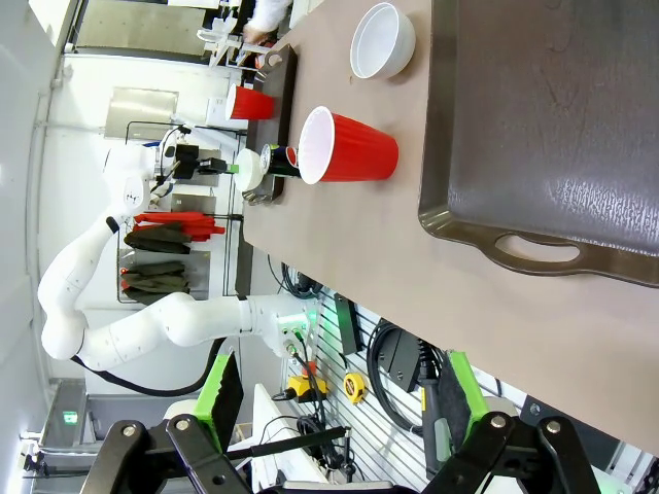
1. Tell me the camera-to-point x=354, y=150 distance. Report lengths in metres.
0.427
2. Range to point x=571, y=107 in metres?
0.251
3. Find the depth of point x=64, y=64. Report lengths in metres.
2.750
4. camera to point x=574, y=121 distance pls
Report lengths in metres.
0.251
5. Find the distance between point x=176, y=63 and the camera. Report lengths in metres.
3.357
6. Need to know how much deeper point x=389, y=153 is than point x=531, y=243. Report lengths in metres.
0.165
